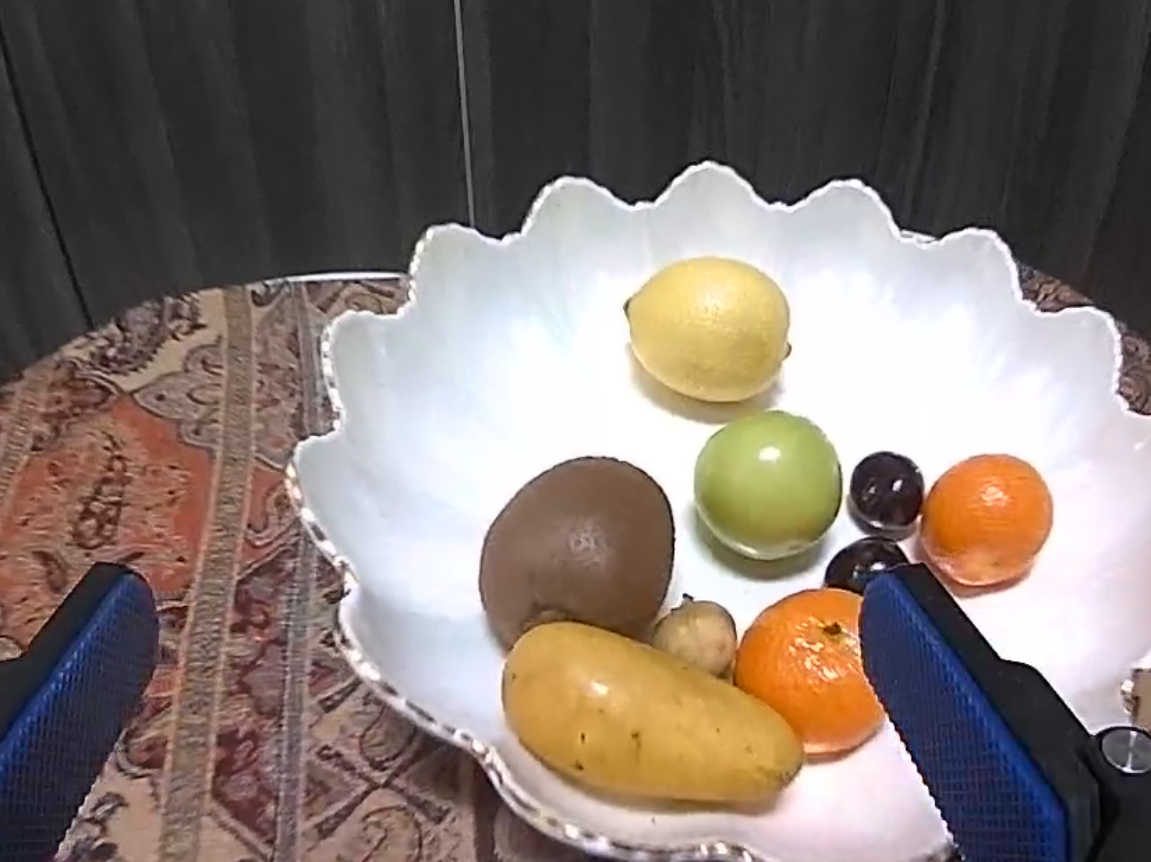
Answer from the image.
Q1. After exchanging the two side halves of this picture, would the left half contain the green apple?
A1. yes

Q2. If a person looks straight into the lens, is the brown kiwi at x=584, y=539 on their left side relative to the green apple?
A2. no

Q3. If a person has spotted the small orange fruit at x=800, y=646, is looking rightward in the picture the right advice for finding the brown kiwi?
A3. no

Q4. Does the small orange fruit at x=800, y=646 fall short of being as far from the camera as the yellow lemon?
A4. yes

